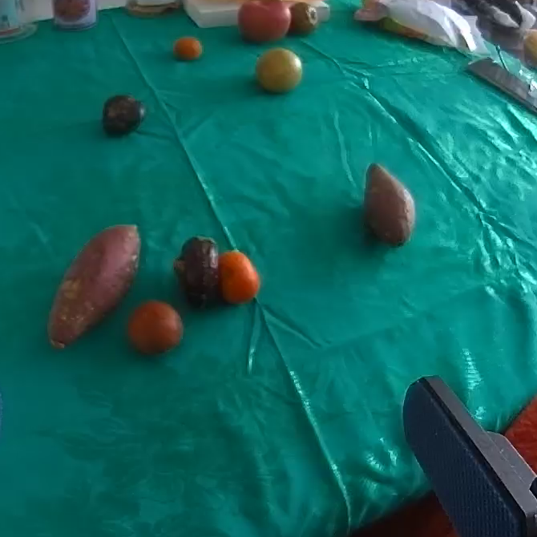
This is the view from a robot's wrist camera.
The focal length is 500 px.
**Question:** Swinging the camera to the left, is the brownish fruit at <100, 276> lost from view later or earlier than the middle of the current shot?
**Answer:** Later.

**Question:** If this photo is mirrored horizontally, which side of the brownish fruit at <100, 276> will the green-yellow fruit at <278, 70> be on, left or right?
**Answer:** Left.

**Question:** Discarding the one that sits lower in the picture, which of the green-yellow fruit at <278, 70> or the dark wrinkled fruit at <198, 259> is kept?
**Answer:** The green-yellow fruit.

